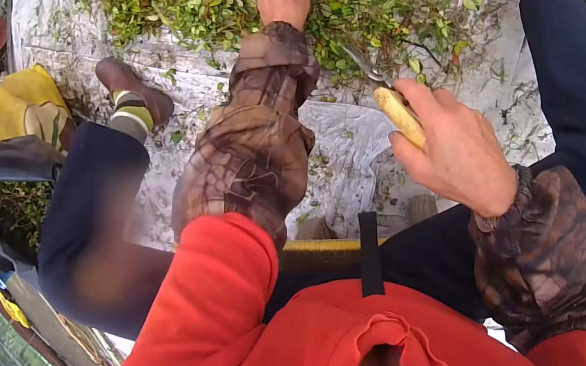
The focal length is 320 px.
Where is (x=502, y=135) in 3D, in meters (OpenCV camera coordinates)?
(0.364, -0.074, 0.469)

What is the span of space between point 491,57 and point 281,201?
0.401 meters

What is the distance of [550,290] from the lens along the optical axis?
21.9 cm

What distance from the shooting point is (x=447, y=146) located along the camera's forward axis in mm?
223

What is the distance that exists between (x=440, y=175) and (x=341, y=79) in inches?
12.09

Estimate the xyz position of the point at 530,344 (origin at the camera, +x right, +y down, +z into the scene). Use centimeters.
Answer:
(22.9, 17.4, 22.7)

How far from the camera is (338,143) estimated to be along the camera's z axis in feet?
1.833

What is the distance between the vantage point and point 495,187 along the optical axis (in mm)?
213

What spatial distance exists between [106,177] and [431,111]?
1.531ft

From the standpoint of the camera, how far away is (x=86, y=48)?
613 mm

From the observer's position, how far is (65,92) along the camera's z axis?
0.760 metres

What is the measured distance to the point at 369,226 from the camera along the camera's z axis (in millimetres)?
424

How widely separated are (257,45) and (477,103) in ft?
1.213

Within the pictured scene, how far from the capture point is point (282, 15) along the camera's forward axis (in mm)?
352

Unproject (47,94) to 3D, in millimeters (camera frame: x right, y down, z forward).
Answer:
(-663, -204, 643)

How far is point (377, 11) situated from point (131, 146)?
0.460 meters

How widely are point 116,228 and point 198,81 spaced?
317 millimetres

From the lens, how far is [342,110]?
520 millimetres
